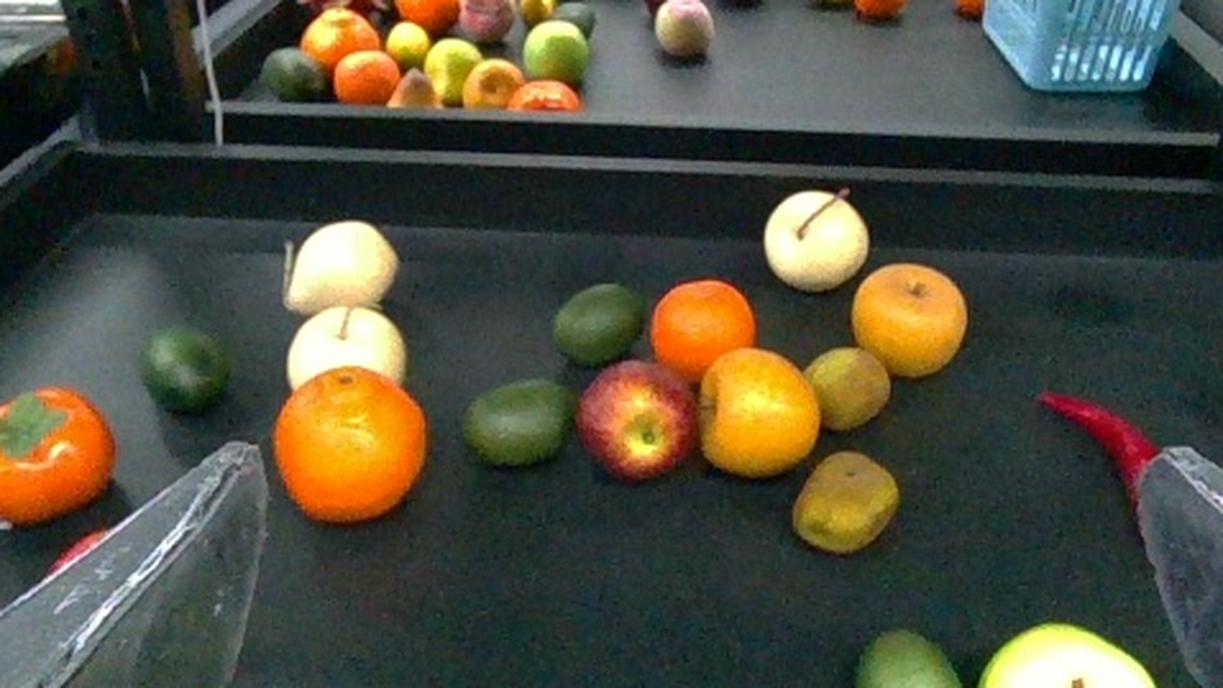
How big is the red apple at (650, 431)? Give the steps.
Physical span ≈ 7.9 cm
Edges: (596, 377), (681, 462)
Apparent span = √((681 − 596)² + (462 − 377)²) = 120 px
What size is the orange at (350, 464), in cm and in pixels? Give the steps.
Physical span ≈ 9.5 cm
Edges: (350, 367), (350, 520)
Apparent span = 520 − 367 = 153 px
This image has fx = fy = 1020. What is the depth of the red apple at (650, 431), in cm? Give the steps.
Depth = focal length × physical span ÷ apparent span = 1020 × 7.9 ÷ 120 = 67.2 cm
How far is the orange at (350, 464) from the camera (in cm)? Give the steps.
Depth = focal length × physical span ÷ apparent span = 1020 × 9.5 ÷ 153 = 63.3 cm
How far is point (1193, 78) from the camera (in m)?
1.249
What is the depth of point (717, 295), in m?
0.757
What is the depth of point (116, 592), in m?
0.076
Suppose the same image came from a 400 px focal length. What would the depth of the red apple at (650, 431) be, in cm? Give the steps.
Depth = focal length × physical span ÷ apparent span = 400 × 7.9 ÷ 120 = 26.3 cm
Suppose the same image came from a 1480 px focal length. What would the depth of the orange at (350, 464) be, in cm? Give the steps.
Depth = focal length × physical span ÷ apparent span = 1480 × 9.5 ÷ 153 = 91.9 cm
